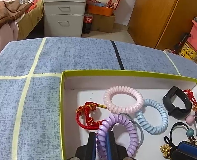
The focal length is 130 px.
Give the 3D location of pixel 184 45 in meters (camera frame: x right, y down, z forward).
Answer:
(0.730, -0.331, 0.906)

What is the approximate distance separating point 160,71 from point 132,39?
1.410 meters

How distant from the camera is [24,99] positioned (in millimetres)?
152

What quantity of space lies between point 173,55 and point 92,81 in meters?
0.283

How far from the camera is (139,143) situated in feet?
0.447

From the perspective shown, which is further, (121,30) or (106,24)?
(121,30)

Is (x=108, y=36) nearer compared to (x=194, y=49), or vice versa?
(x=194, y=49)

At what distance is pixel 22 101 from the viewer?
5.88 inches

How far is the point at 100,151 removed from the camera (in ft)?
0.364

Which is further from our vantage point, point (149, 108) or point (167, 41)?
point (167, 41)

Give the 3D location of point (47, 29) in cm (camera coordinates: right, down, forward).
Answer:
(-50.0, -52.3, 115.0)

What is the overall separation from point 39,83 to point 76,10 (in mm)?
1114

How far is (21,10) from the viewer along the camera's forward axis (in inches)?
29.01

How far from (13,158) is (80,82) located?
5.10 inches

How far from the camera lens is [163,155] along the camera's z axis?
0.419 ft

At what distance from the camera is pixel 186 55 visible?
0.882 meters

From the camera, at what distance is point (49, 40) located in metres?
0.261
